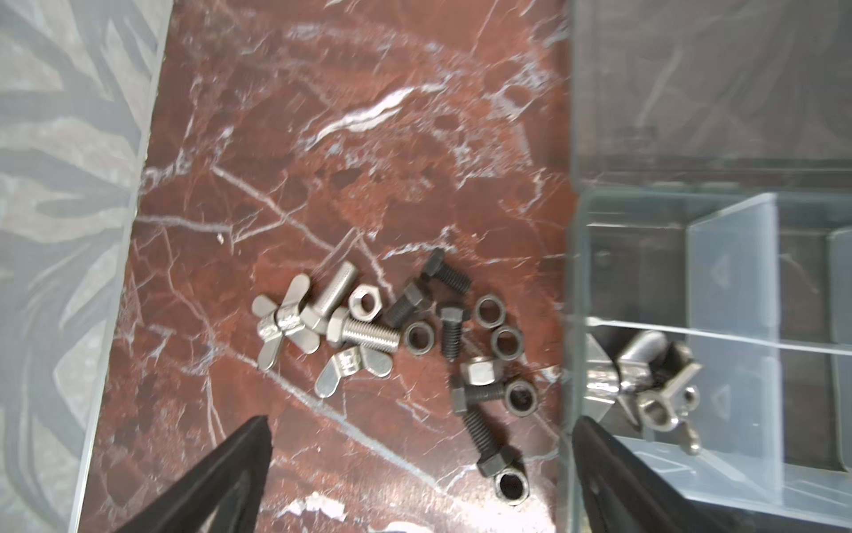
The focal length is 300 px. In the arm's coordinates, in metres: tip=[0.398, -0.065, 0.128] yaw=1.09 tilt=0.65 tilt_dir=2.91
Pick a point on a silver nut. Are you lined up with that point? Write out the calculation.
Silver nut: at (483, 369)
Going straight down, the gripper lands at: (450, 374)
Offset right in the picture ≈ 0.022 m
Offset up in the picture ≈ 0.006 m
Picture right, in the arm's axes = (cos(yaw), sin(yaw)) = (cos(1.09), sin(1.09)) = (0.462, 0.887)
Picture up, in the arm's axes = (-sin(yaw), cos(yaw)) = (-0.887, 0.462)
Move = offset right × picture right + offset up × picture up = 0.022 × (0.462, 0.887) + 0.006 × (-0.887, 0.462) = (0.005, 0.022) m
Target = tip + move = (0.398, -0.065) + (0.005, 0.022) = (0.403, -0.043) m
Distance to move = √(0.005² + 0.022²) = 0.023 m
Lined up (within 0.02 m)? 0.023 ≥ 0.02, so no
